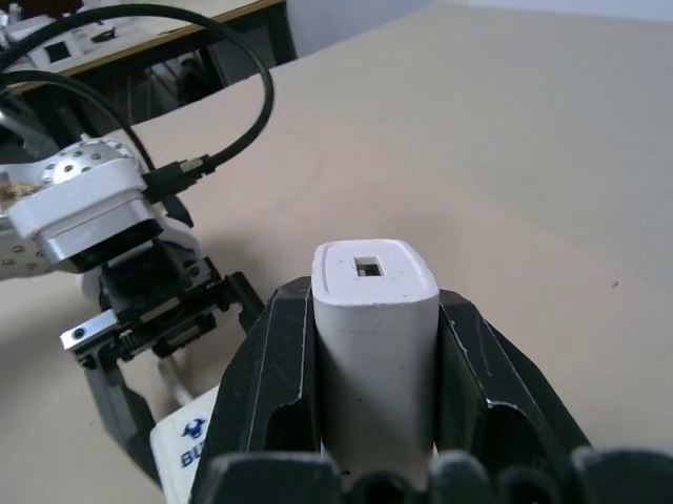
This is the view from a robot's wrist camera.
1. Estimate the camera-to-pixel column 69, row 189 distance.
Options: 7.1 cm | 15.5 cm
15.5 cm
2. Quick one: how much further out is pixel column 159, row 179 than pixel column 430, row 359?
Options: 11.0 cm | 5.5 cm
11.0 cm
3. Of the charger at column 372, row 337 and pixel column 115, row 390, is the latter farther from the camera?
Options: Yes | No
Yes
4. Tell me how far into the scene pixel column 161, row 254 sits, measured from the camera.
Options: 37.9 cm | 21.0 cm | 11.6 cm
21.0 cm
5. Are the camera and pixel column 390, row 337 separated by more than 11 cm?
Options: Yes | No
No
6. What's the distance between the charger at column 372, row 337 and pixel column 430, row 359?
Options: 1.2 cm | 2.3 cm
1.2 cm
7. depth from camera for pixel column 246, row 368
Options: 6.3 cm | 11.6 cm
6.3 cm
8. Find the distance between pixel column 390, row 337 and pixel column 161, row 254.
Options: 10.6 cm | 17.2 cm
17.2 cm
